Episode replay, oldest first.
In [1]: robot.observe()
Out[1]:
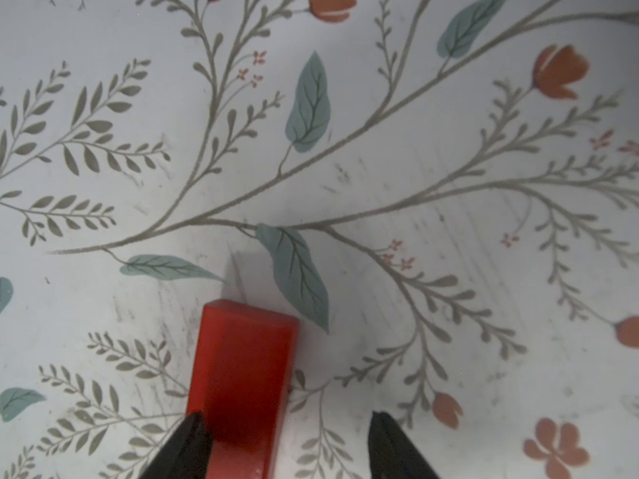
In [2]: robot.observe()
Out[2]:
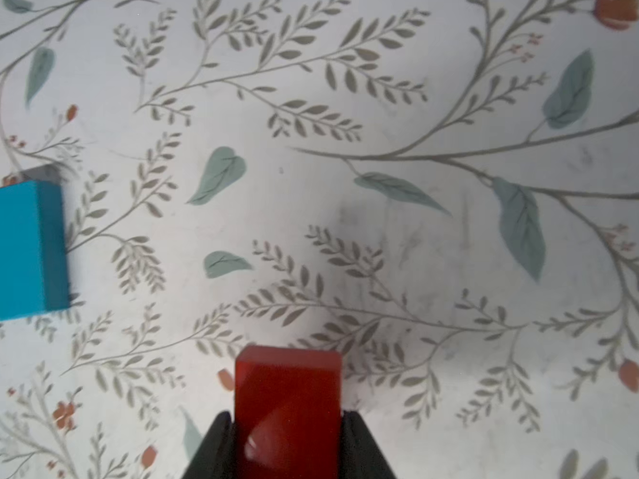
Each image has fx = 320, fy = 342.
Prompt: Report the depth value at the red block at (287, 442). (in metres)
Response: 0.080 m.

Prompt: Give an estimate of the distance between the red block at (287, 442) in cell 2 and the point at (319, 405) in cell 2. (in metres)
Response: 0.012 m.

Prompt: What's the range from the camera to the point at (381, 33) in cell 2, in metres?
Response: 0.148 m.

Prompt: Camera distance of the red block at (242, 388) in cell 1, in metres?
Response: 0.094 m.

